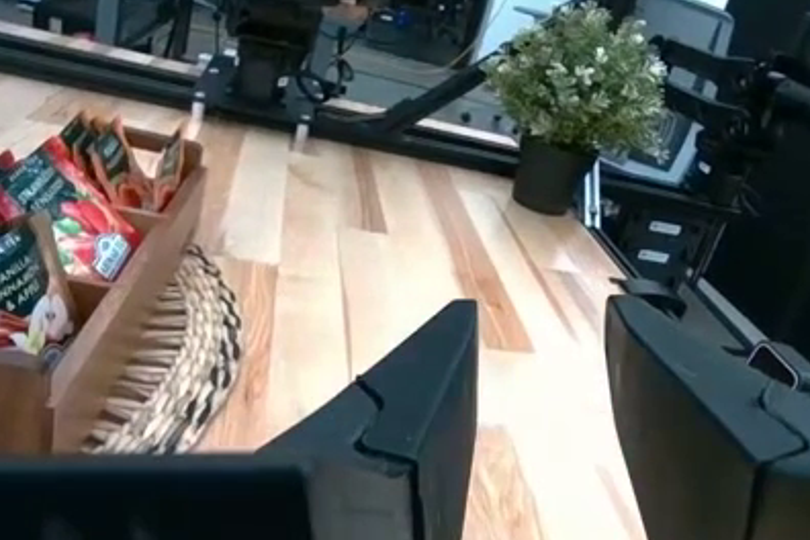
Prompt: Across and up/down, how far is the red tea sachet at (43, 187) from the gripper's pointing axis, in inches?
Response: Left 8.6 in; down 1.5 in.

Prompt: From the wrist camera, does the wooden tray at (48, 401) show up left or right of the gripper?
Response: Left.

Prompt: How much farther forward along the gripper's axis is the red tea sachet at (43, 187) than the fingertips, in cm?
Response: 19.6 cm.

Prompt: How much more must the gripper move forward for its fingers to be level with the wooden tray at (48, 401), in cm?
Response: 9.9 cm.

